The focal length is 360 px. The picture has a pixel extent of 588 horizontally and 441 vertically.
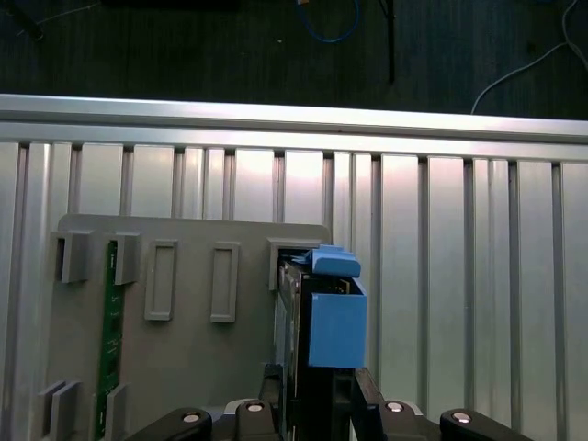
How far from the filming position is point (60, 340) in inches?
10.45

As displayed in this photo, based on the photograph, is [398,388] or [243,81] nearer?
[398,388]

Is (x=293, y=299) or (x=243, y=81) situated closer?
(x=293, y=299)

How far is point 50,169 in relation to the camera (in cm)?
27.8

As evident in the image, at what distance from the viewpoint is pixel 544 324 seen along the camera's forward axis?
0.304m

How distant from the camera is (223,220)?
0.912ft

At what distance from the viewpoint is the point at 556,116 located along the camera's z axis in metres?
1.212

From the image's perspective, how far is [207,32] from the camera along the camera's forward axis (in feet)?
3.708

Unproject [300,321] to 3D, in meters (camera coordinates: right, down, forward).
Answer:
(0.002, 0.034, 0.127)

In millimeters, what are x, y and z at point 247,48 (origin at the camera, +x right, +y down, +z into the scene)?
(-147, -556, 1135)

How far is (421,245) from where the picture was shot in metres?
0.305

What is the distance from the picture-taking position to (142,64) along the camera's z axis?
3.639 feet

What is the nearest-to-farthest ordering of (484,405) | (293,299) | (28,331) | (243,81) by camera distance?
(293,299) → (28,331) → (484,405) → (243,81)

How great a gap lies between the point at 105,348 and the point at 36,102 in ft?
0.644

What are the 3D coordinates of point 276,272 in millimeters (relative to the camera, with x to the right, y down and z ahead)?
(-13, 34, 263)

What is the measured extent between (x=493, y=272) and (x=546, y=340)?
0.239ft

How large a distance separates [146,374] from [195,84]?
1.027m

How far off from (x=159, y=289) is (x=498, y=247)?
276 mm

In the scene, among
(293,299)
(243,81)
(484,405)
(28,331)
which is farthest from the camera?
(243,81)

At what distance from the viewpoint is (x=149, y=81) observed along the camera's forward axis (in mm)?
1106

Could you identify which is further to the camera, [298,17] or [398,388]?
[298,17]

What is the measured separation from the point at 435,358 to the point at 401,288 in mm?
64

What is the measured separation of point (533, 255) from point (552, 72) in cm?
126.0
